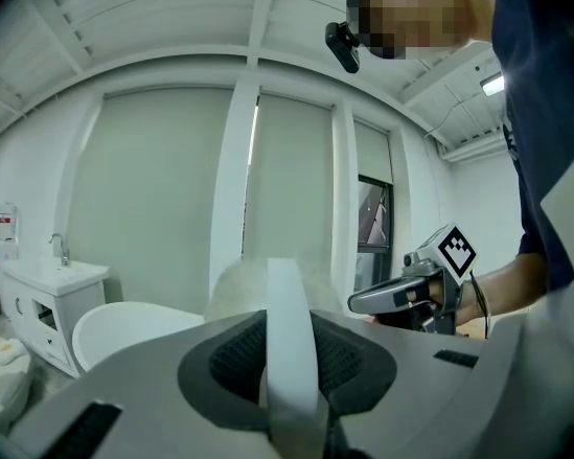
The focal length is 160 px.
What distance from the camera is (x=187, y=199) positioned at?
1061 mm

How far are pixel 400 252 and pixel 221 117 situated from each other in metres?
2.26

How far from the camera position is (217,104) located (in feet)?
3.79

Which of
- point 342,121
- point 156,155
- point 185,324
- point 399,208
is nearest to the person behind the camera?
point 185,324

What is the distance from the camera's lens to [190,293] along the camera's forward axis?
3.360ft

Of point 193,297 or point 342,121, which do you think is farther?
point 342,121

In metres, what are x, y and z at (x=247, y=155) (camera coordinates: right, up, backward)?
(-0.285, 0.543, -1.074)

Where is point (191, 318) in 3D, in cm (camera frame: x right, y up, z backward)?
(-61.6, -57.7, -84.5)

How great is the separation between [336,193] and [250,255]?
0.93 meters

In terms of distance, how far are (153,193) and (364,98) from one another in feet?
7.53

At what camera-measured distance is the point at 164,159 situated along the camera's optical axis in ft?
3.33

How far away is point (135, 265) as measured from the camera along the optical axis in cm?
90.9

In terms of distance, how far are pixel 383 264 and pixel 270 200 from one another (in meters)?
1.55

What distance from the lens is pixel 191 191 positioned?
1.07m

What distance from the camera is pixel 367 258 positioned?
182.7cm

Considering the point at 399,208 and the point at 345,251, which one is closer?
the point at 345,251

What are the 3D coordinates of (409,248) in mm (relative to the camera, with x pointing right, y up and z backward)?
(1327, -195, -1475)

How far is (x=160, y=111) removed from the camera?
1.00 metres

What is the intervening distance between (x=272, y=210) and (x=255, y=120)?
2.784 feet

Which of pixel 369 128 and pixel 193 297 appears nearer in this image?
pixel 193 297

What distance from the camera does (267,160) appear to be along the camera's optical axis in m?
1.27

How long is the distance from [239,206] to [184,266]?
2.013 ft

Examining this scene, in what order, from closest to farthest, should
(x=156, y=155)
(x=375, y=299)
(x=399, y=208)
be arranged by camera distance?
1. (x=375, y=299)
2. (x=156, y=155)
3. (x=399, y=208)
